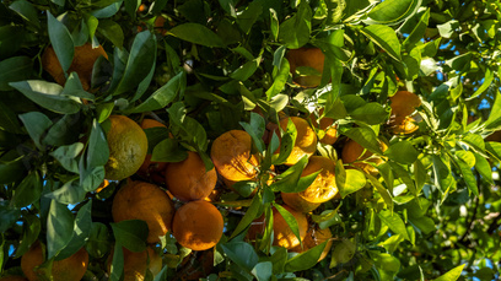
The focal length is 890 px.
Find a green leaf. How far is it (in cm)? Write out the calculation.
Location: (47, 96)
Opposite edges: (10, 82), (79, 109)
Size in pixels = √((79 - 10)² + (109 - 82)²) = 74 px
Physical size ≈ 7.6 cm
Distance from the camera = focal length · physical size / size in pixels = 890 · 7.6 / 74 = 91.4 cm
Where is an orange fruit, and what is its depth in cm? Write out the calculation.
Location: (59, 269)
Opposite edges: (21, 265), (85, 271)
Size in pixels = √((85 - 21)² + (271 - 265)²) = 64 px
Physical size ≈ 7.8 cm
Distance from the camera = focal length · physical size / size in pixels = 890 · 7.8 / 64 = 108.5 cm
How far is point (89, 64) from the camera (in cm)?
103.2
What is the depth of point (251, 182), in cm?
111.3
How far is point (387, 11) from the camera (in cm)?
118.1
